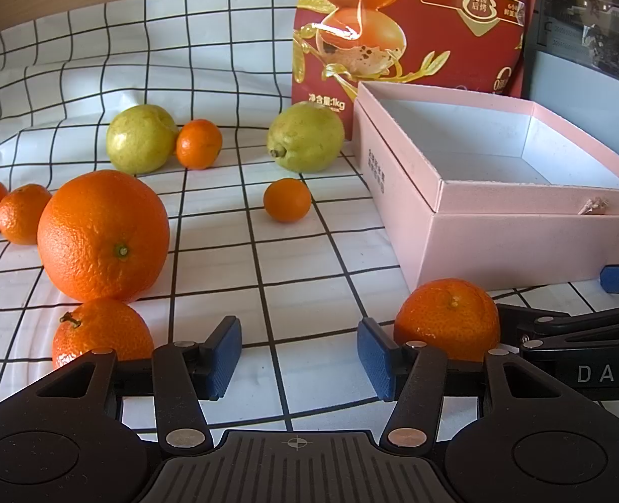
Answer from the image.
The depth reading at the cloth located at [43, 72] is 28 cm.
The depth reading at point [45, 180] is 29 cm.
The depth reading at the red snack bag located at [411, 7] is 28 cm.
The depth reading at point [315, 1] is 30 cm.
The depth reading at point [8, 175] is 28 cm.
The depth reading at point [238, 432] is 6 cm.
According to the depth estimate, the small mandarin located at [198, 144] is 28 cm from the camera.
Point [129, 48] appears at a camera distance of 34 cm.
